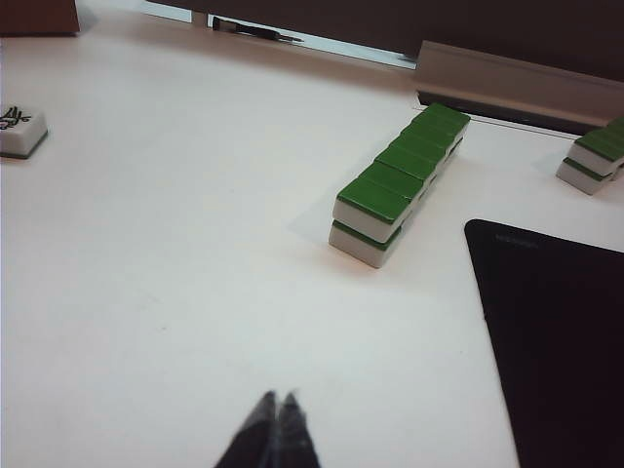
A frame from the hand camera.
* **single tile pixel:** <21, 132>
